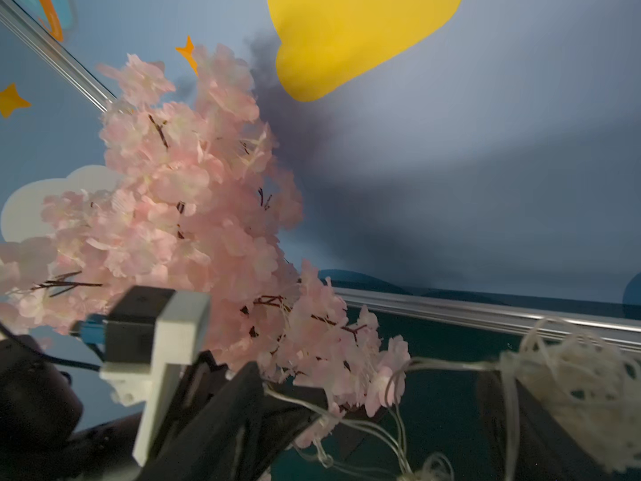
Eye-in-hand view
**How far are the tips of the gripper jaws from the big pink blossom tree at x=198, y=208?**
242 mm

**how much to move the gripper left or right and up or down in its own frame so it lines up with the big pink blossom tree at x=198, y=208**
156 mm to the left; 28 mm down

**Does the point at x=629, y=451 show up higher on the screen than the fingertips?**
no

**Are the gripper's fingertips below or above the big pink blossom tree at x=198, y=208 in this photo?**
below

